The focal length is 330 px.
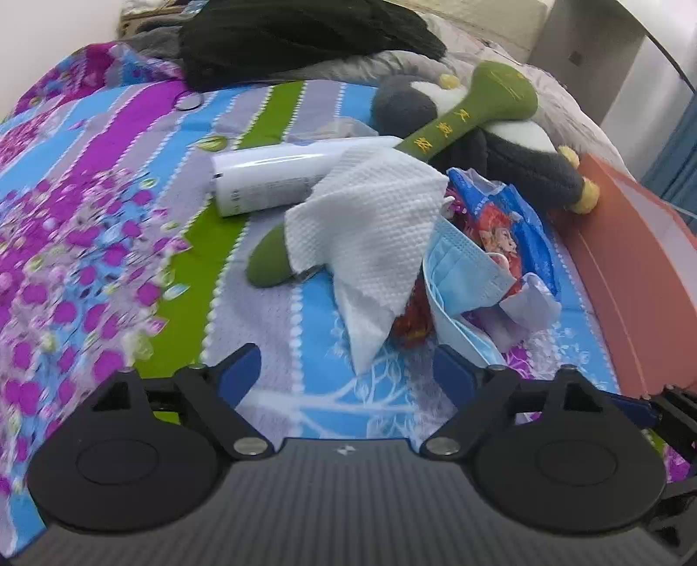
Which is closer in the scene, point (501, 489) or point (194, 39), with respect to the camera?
point (501, 489)

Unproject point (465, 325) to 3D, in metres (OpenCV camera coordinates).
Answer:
(0.095, 0.041, 0.249)

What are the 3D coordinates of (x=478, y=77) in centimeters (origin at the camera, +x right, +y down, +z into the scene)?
(17.0, -25.6, 34.3)

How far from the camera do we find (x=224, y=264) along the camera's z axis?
244mm

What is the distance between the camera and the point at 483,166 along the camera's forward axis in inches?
13.90

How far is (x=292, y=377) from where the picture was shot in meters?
0.20

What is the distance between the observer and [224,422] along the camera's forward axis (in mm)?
66

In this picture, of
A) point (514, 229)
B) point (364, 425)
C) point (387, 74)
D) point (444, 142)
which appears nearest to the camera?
point (364, 425)

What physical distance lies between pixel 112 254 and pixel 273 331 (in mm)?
156

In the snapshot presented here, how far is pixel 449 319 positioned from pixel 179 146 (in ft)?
1.12

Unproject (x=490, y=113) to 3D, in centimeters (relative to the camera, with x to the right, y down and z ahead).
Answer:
(17.3, -19.4, 33.2)

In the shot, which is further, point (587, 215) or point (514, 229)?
point (587, 215)

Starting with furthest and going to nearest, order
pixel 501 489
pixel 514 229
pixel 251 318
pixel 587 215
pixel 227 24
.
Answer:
pixel 227 24, pixel 587 215, pixel 514 229, pixel 251 318, pixel 501 489

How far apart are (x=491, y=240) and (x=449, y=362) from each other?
152 mm

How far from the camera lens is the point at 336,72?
1.624 ft

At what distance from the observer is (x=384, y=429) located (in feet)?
0.62

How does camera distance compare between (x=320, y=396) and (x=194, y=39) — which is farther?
(x=194, y=39)

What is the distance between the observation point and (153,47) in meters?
0.52

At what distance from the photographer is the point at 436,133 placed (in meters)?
0.30

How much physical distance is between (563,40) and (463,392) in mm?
2400

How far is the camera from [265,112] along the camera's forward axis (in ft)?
1.35

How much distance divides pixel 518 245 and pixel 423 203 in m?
0.12

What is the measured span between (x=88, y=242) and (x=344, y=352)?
241 millimetres
